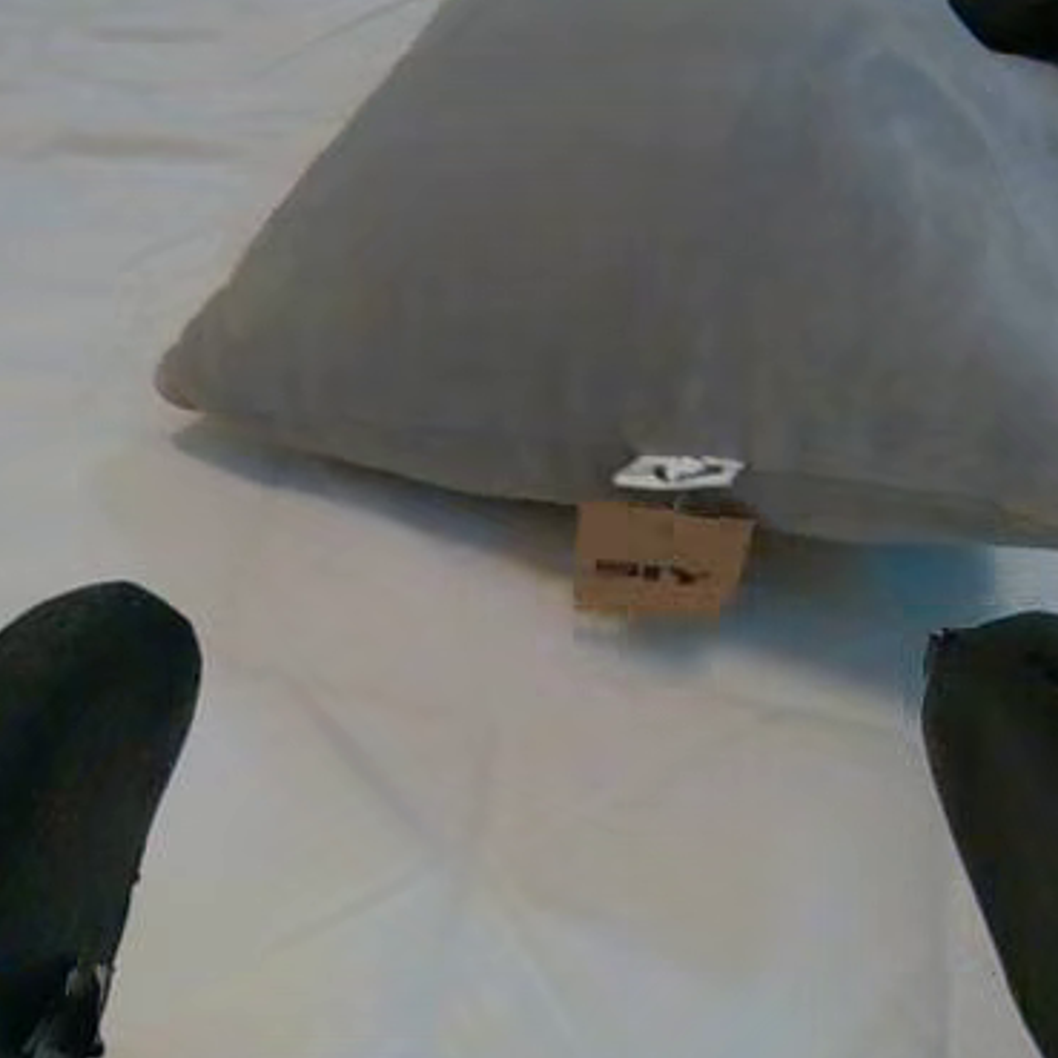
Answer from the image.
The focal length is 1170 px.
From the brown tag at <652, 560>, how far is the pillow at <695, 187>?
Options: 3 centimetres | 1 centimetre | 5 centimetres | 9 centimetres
9 centimetres

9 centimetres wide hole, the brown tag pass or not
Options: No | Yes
Yes

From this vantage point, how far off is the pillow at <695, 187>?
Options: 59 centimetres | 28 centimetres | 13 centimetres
28 centimetres

